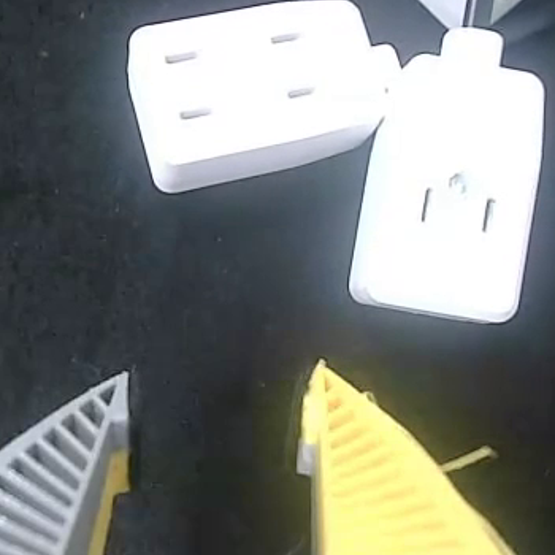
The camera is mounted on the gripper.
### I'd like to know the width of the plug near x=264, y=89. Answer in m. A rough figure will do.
approximately 0.03 m

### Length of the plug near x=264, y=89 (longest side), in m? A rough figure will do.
approximately 0.05 m

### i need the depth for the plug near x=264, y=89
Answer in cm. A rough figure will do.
approximately 14 cm

